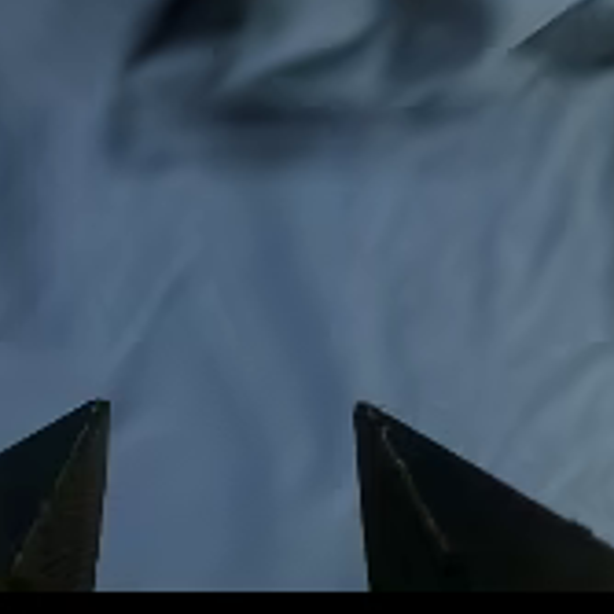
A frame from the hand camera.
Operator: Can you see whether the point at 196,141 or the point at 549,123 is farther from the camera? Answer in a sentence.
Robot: Of the point at 196,141 and the point at 549,123, the one with the larger depth is the point at 549,123.
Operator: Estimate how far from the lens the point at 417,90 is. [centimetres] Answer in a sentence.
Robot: Seen from the camera, the point at 417,90 lies at a depth of 33.4 centimetres.
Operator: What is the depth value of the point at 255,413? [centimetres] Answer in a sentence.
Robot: The range from the camera to the point at 255,413 is 33.0 centimetres.
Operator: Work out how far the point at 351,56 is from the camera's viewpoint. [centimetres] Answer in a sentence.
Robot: The point at 351,56 lies at roughly 31.7 centimetres from the camera.
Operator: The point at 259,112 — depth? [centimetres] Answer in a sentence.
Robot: Measured from the camera, the point at 259,112 is 30.2 centimetres away.
